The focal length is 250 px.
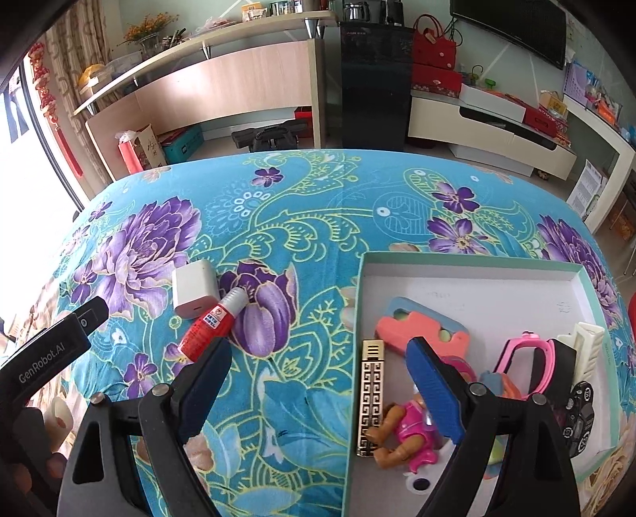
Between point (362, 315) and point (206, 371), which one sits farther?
point (362, 315)

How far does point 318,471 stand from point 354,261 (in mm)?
179

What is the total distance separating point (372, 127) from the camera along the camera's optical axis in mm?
1023

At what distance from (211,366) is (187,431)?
0.108ft

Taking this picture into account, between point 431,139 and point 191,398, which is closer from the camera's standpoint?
point 191,398

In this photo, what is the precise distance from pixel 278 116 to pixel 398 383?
158.8cm

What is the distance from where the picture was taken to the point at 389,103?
2.976ft

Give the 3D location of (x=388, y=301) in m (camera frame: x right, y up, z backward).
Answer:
(0.060, -0.023, -0.197)

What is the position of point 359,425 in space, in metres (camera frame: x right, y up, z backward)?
(0.026, -0.093, -0.127)

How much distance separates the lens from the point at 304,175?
0.30m

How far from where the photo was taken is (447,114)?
0.90 m

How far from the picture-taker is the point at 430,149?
118.0 centimetres

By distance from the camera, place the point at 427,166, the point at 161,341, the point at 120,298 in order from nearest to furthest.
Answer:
the point at 161,341, the point at 120,298, the point at 427,166

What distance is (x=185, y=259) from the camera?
237 millimetres

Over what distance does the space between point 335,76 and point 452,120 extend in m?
0.68

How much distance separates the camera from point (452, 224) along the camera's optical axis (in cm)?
24.2

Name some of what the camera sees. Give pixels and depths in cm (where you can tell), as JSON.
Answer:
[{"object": "curved wooden counter", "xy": [223, 80], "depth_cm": 96.0}, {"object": "black toy car", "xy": [578, 414]}, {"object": "black cabinet", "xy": [374, 92], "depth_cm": 87.2}, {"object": "gold patterned bar", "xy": [370, 398], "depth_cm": 13.6}, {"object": "shallow teal-edged tray", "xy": [477, 265], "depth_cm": 18.8}, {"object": "white charger", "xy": [195, 292], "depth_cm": 18.8}]

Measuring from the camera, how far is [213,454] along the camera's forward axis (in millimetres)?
130
